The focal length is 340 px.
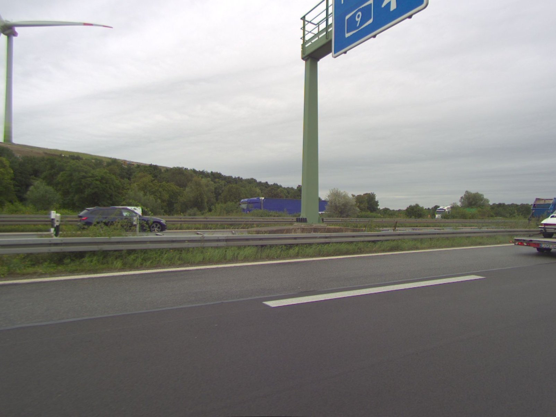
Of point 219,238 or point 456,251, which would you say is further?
point 456,251

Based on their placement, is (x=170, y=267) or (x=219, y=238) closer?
(x=170, y=267)

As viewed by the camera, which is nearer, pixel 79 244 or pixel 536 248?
pixel 79 244

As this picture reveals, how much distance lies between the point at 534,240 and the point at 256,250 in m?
9.70

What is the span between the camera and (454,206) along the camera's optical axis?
173ft

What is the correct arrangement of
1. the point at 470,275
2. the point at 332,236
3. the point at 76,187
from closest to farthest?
1. the point at 470,275
2. the point at 332,236
3. the point at 76,187

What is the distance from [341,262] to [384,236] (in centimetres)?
527

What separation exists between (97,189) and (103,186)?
3.12m

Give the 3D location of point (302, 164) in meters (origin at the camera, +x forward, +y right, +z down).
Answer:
(12.56, 0.88, -1.55)

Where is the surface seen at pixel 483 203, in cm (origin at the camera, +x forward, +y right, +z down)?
(5803, 3429, -80)

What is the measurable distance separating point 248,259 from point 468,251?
8471 millimetres

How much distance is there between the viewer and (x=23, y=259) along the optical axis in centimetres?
742

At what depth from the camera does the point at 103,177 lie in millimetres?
60821

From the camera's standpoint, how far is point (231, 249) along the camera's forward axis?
9801 mm

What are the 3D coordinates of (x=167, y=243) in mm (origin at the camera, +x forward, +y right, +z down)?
(8817, -2879, 867)

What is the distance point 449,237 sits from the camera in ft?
52.7

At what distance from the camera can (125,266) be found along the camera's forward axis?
25.8 feet

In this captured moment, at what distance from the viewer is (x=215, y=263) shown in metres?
8.72

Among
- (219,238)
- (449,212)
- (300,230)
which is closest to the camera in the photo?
(219,238)

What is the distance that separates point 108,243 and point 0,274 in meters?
2.08

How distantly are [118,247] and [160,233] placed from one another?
1756 millimetres

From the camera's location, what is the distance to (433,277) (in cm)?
763

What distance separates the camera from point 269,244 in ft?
34.9
